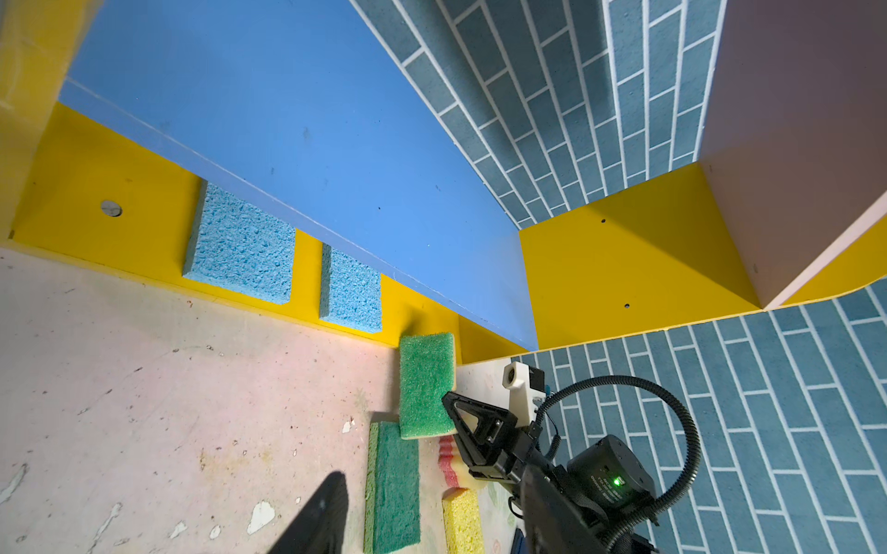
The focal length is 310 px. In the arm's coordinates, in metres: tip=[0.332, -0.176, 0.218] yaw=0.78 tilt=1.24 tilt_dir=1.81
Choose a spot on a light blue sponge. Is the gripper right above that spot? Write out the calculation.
Light blue sponge: at (241, 245)
Where the gripper would land: (150, 482)
Error right in the picture ≈ -0.002 m
Error up in the picture ≈ 0.157 m
Picture right, in the arm's axes = (cos(yaw), sin(yaw)) = (cos(0.78), sin(0.78)) = (0.711, 0.703)
Picture up, in the arm's axes = (-sin(yaw), cos(yaw)) = (-0.703, 0.711)
Move = error right × picture right + error up × picture up = -0.002 × (0.711, 0.703) + 0.157 × (-0.703, 0.711) = (-0.112, 0.110) m
Goal = tip + move = (0.332, -0.176) + (-0.112, 0.110) = (0.220, -0.066) m
Length of the move = √((-0.112)² + 0.110²) = 0.157 m
Lined up (within 0.02 m)? 0.157 ≥ 0.02, so no
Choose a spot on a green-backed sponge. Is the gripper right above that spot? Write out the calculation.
Green-backed sponge: at (426, 352)
Where the gripper would land: (150, 482)
Error right in the picture ≈ 0.215 m
Error up in the picture ≈ 0.128 m
Picture right, in the arm's axes = (cos(yaw), sin(yaw)) = (cos(0.78), sin(0.78)) = (0.711, 0.703)
Picture up, in the arm's axes = (-sin(yaw), cos(yaw)) = (-0.703, 0.711)
Move = error right × picture right + error up × picture up = 0.215 × (0.711, 0.703) + 0.128 × (-0.703, 0.711) = (0.063, 0.242) m
Goal = tip + move = (0.332, -0.176) + (0.063, 0.242) = (0.395, 0.066) m
Length of the move = √(0.063² + 0.242²) = 0.250 m
Lined up (within 0.02 m)? 0.250 ≥ 0.02, so no
